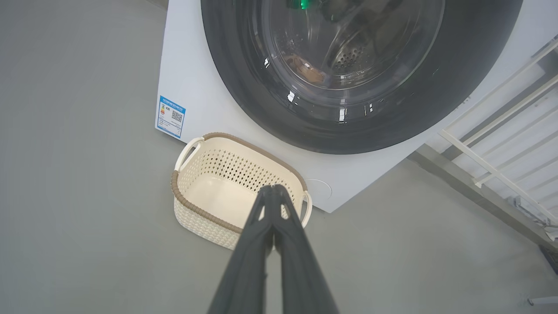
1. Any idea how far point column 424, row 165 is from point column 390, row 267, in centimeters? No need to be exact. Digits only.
96
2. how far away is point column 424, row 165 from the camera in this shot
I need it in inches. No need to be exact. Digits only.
54
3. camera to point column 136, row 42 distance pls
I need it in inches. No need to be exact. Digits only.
30
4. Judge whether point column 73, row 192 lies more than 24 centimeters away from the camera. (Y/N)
Y
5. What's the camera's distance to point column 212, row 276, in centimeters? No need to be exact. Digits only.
42
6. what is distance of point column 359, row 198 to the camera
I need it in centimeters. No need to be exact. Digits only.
82
